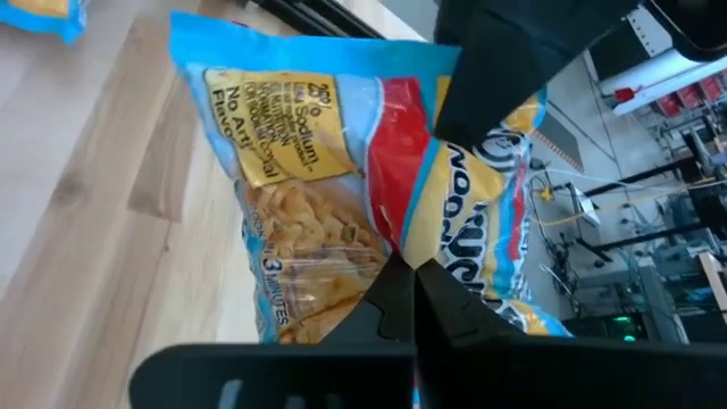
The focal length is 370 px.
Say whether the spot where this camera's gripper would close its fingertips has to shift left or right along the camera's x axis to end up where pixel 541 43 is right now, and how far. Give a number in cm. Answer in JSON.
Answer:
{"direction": "right", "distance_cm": 3.7}

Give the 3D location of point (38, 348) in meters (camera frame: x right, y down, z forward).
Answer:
(-0.204, 0.087, 0.224)

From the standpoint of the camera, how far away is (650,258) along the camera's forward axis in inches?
97.73

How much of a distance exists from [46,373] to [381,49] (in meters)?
0.274

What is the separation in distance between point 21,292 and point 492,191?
28.6 centimetres

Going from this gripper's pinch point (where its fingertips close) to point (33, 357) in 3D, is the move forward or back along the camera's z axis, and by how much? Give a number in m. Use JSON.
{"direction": "forward", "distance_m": 0.112}

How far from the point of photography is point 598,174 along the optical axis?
11.215ft

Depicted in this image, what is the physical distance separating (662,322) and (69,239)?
270.2cm

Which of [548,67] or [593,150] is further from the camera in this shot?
[593,150]

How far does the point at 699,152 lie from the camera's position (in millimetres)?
2215

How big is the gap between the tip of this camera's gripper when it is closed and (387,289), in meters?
0.031

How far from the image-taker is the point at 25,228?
238 mm

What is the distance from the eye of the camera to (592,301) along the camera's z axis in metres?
2.431

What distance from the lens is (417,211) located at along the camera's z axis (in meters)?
0.104

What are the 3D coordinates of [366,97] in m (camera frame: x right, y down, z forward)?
(-0.001, -0.034, 0.111)

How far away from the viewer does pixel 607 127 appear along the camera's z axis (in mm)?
4120

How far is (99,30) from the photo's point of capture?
0.311 meters

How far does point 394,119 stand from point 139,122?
0.289m

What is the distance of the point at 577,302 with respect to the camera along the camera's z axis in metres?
2.448

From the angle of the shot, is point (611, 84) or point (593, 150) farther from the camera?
point (611, 84)

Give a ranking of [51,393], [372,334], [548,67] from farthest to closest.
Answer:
[51,393] → [548,67] → [372,334]

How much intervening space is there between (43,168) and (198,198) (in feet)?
0.344

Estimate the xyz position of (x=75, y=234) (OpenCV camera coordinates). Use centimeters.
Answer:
(-20.6, 1.9, 25.5)

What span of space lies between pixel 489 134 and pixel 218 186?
284 mm

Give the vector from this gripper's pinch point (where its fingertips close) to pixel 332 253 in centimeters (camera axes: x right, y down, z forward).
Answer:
(-2.2, -0.4, 0.3)

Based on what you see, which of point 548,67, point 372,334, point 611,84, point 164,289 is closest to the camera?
point 372,334

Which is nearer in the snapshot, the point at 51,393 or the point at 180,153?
the point at 51,393
